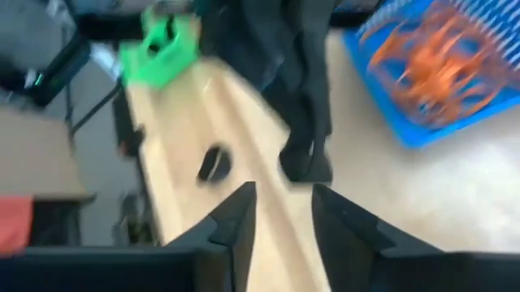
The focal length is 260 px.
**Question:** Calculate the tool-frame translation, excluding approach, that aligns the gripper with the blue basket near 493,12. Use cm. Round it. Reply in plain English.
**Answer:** To line the gripper up with the blue basket near 493,12 in its own frame, it should move 17 cm right and 8 cm up.

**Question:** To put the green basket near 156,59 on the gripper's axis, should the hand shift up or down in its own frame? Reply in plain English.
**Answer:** In the gripper frame, the vertical direction toward the green basket near 156,59 is up.

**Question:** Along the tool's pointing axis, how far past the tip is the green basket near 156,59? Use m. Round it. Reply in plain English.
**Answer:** The remaining forward travel before the fingers are even with the green basket near 156,59 is 0.30 m.

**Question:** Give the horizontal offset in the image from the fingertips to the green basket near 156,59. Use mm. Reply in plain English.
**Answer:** Measured sideways from the fingers, the position of the green basket near 156,59 is 159 mm left.

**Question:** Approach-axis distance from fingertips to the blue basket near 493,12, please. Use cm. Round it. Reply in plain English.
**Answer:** In the gripper's forward direction, the gap from the tips to the blue basket near 493,12 measures 14 cm.

